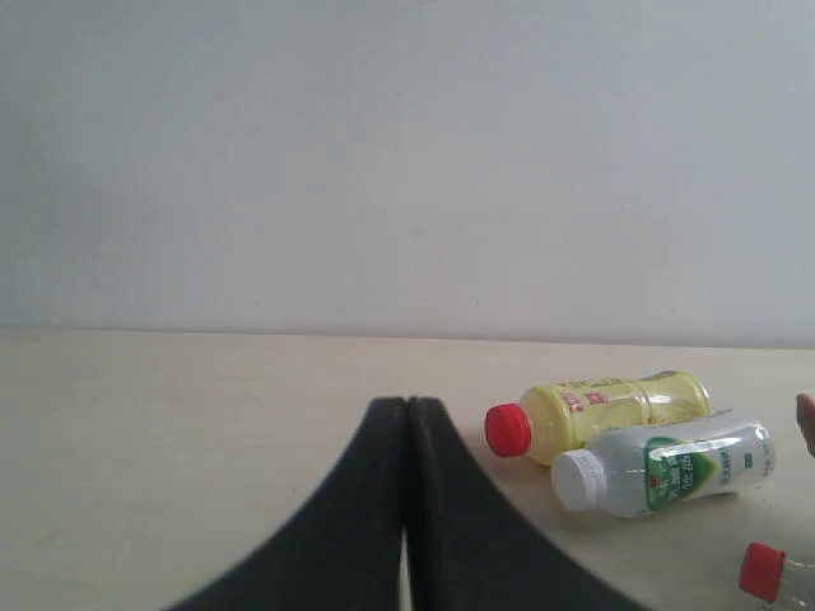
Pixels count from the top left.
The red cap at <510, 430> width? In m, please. 0.038 metres
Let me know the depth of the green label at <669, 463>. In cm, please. 44.4 centimetres
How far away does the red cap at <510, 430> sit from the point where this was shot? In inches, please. 19.2 inches
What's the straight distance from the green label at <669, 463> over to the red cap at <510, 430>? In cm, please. 11.4 centimetres
